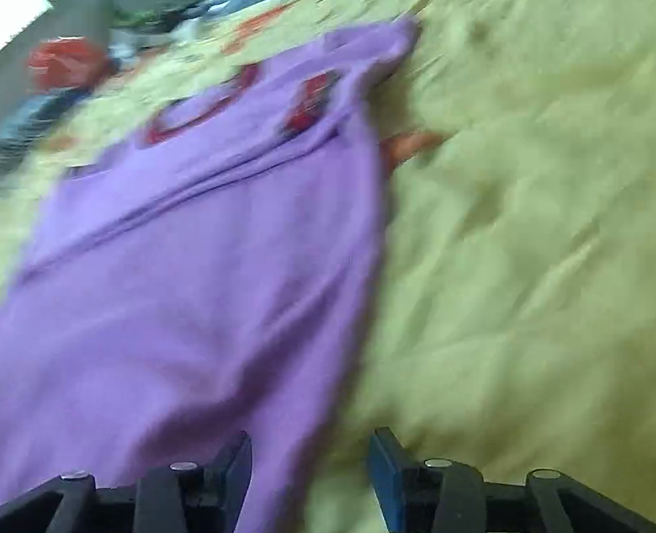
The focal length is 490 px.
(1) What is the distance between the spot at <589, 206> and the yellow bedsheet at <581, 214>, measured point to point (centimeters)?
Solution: I get 0.5cm.
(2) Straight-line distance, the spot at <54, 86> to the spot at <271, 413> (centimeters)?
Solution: Roughly 177.7cm.
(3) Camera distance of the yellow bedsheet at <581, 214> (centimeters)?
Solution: I'd say 17.6cm.
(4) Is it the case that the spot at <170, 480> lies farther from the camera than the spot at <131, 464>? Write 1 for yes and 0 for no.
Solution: 0
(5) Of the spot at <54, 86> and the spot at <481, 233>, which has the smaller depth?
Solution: It's the spot at <481, 233>.
